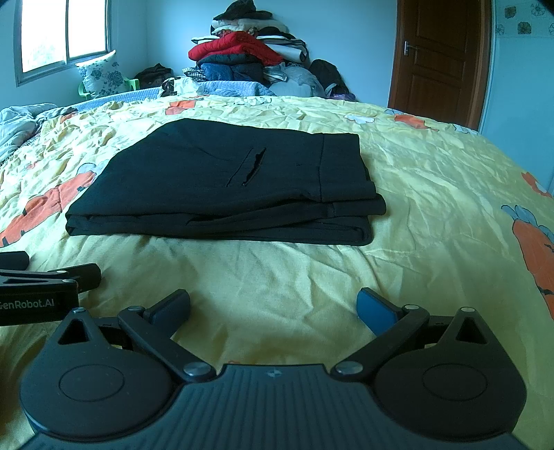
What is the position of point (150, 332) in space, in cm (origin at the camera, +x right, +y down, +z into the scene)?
(-3.9, 3.2, 7.1)

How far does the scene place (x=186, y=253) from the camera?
179mm

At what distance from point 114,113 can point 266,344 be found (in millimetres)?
780

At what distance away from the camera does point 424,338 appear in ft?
0.259

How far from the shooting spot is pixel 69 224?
189mm

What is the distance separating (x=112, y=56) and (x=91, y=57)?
0.302 meters

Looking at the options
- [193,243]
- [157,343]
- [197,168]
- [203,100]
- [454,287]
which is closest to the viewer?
[157,343]

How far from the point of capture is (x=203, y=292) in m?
0.152

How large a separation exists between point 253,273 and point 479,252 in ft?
0.623

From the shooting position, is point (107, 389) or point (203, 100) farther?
point (203, 100)

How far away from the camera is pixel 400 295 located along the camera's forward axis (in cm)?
14.6

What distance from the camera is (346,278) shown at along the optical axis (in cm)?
16.1

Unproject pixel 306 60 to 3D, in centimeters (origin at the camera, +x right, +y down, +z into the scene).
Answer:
(28.5, -155.2, 195.7)

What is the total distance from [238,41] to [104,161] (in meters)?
1.673

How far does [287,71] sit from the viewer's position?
180.8cm

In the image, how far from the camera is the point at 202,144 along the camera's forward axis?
0.280 m

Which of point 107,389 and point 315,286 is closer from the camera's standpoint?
point 107,389

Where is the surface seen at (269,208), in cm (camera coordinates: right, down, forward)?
(-0.4, -1.7, 18.2)

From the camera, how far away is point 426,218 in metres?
0.209

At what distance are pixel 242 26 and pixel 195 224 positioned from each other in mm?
2142

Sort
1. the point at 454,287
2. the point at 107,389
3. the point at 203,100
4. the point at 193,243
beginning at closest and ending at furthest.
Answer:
the point at 107,389
the point at 454,287
the point at 193,243
the point at 203,100

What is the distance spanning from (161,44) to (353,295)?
326.8cm
